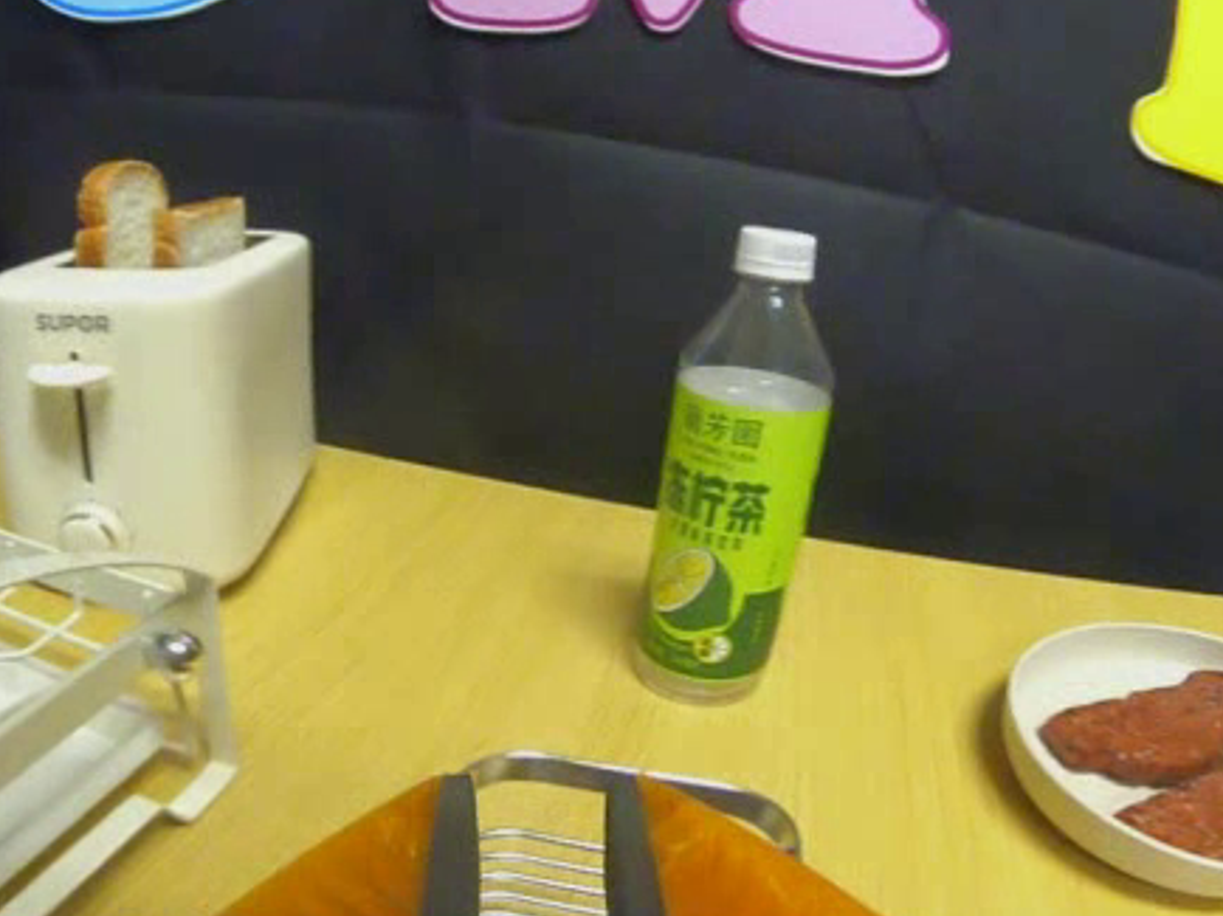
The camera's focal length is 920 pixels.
**Question:** With a barrier placed midway between the green-labelled bottle @ (756, 384) and the white toaster, which side of it in the image, left or right, would the arm reach to grab the green-labelled bottle @ (756, 384)?
Options: left | right
**Answer:** right

**Question:** If the arm is centered on the green-labelled bottle @ (756, 384) and needs to be centered on the white toaster, does it move right or left in the camera view?
Options: left | right
**Answer:** left

